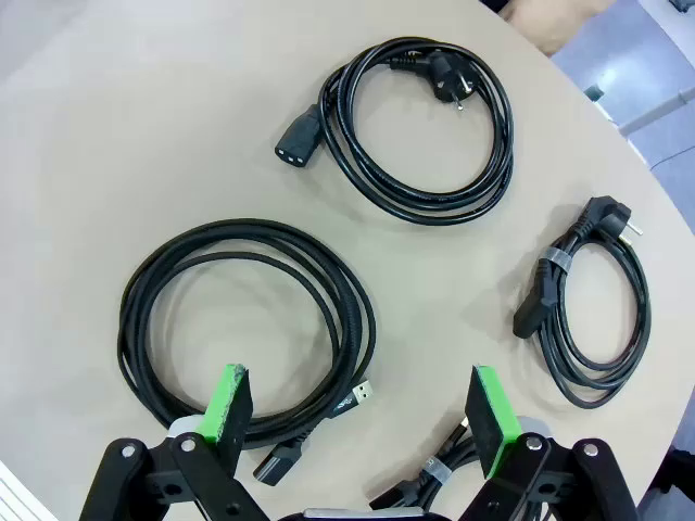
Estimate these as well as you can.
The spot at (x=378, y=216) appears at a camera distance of 26.4 centimeters.
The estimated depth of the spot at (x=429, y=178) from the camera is 27.4 centimeters.
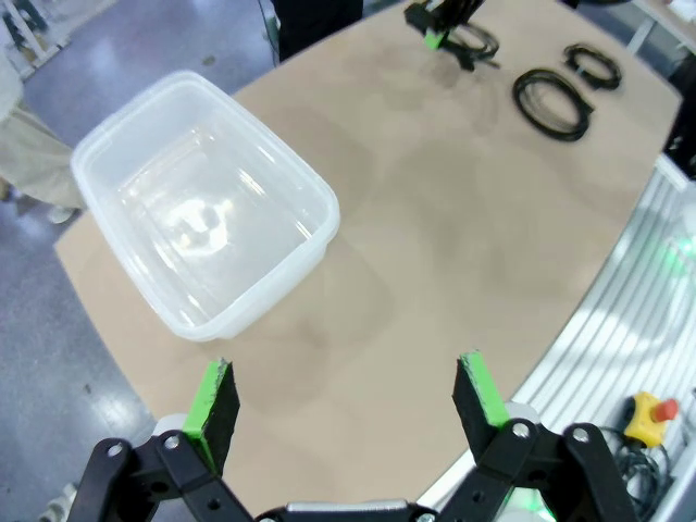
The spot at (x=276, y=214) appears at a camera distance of 50.3 centimeters.
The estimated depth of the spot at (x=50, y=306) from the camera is 138.2 centimeters.
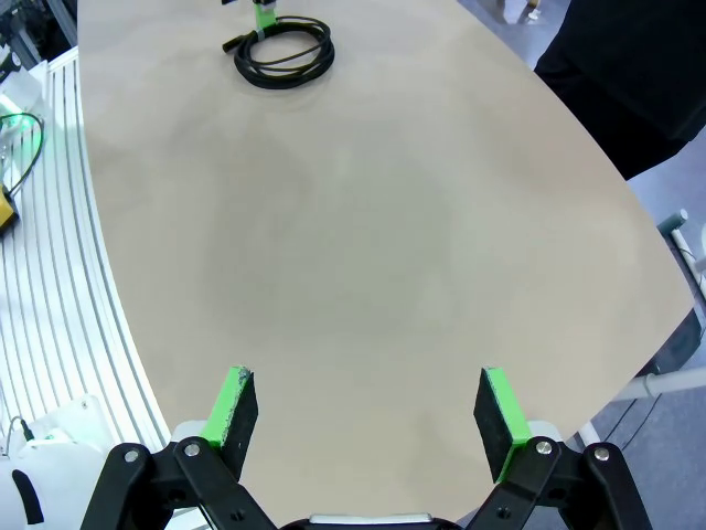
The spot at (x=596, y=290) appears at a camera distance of 37.7 centimeters.
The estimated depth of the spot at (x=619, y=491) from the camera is 6.9 centimeters.
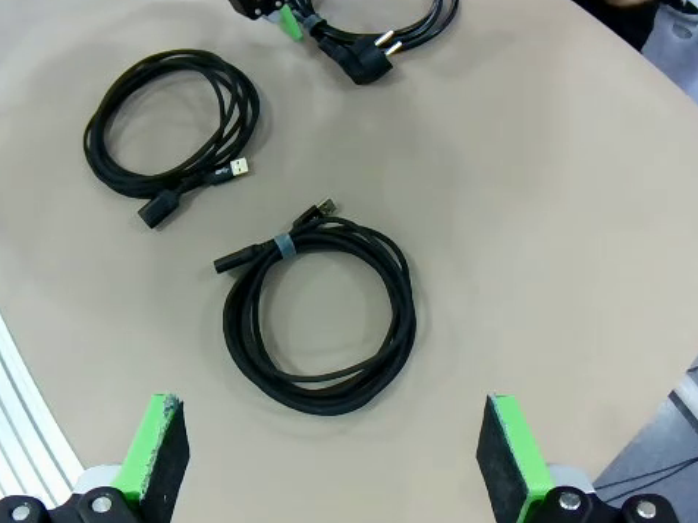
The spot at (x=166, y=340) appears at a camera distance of 36.9 centimeters.
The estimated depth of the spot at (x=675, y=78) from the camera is 146.6 centimeters.
